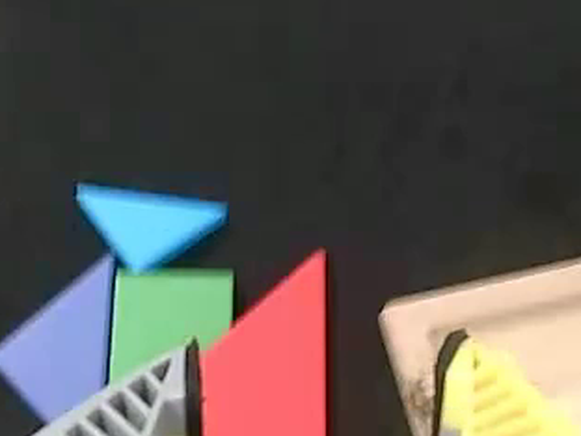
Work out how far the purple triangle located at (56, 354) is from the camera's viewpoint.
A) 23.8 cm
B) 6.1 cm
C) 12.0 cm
A)
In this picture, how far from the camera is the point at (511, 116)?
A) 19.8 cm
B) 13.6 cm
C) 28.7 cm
C)
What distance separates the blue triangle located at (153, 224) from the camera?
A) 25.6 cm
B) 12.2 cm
A)
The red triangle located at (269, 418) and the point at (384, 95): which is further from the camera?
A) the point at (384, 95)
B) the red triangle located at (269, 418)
A)
